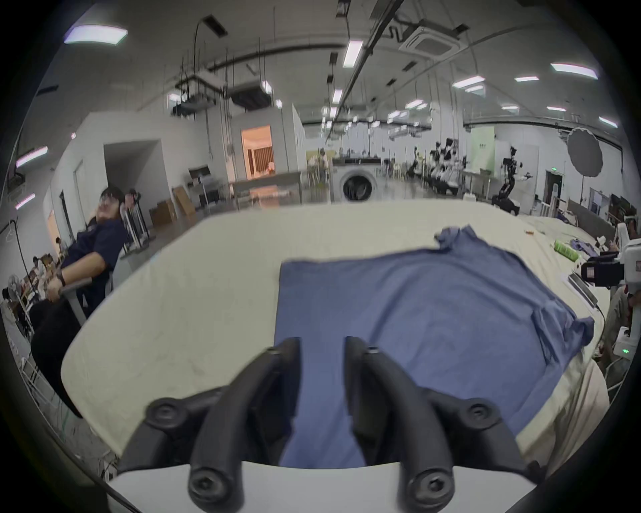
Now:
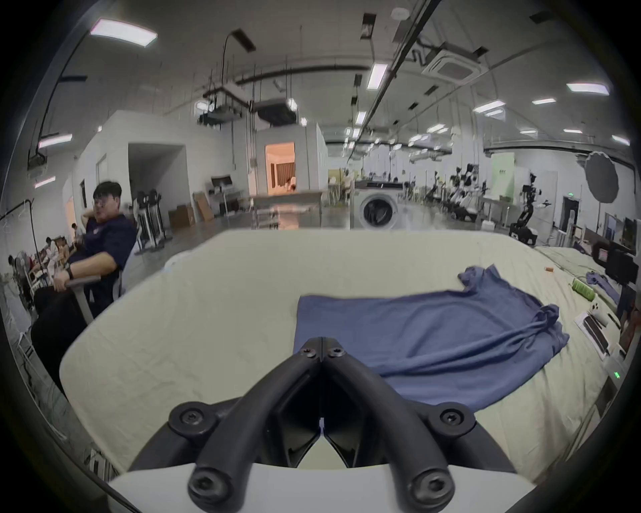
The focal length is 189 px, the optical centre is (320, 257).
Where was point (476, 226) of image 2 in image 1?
[457, 198]
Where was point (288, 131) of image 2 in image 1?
[264, 114]
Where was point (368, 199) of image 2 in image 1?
[346, 176]
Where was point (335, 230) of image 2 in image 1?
[314, 205]
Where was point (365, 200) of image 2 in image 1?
[343, 177]
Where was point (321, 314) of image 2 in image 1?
[301, 276]
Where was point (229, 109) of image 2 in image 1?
[203, 97]
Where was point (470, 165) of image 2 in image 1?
[449, 140]
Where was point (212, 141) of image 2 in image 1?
[187, 133]
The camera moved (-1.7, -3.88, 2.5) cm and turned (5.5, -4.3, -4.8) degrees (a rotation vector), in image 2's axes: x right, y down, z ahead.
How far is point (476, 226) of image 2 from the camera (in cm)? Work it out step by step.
Match in image 1: (457, 198)
Lens distortion: too large to triangulate
Depth by eye ≈ 354.6 cm
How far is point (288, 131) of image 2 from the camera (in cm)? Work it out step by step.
Match in image 1: (264, 114)
Lens distortion: too large to triangulate
Depth by eye ≈ 578.2 cm
